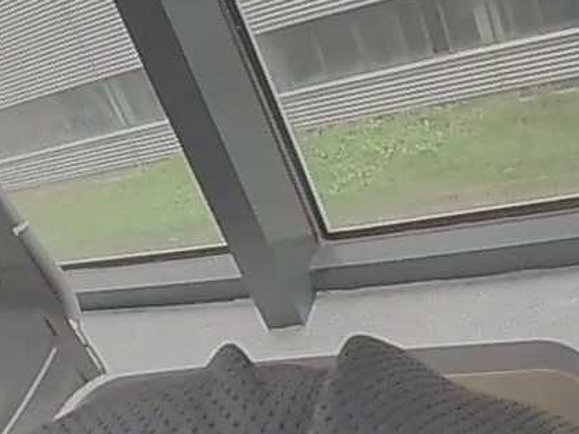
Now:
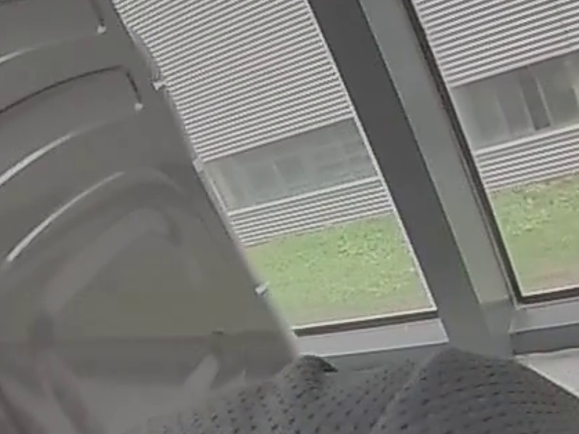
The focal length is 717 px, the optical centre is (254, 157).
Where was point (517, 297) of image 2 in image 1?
[322, 233]
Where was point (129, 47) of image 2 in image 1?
out of view
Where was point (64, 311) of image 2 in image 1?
out of view
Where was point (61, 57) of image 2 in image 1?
out of view
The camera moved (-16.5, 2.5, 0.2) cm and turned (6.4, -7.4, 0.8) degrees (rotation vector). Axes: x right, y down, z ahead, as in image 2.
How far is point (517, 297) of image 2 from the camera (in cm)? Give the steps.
Match in image 1: (322, 233)
Lens distortion: too large to triangulate
Estimated depth ≈ 112.0 cm
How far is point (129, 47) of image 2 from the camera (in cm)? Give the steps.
Match in image 1: out of view, so can't triangulate
Estimated depth ≈ 70.6 cm
